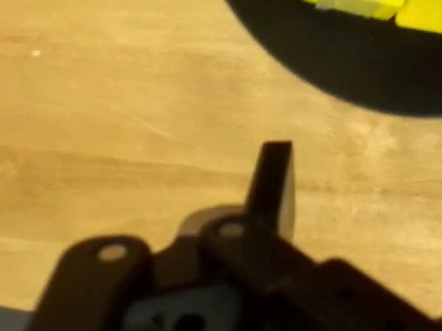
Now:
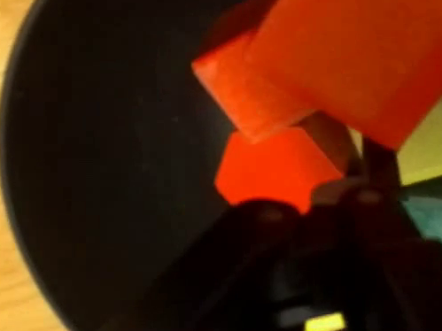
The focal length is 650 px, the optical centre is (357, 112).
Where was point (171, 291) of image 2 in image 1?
on the gripper
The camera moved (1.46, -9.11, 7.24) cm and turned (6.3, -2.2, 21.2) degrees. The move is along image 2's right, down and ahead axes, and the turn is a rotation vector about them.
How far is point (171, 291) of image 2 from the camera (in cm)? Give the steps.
In image 1: it moves with the camera, so can't triangulate
Estimated depth ≈ 9.7 cm
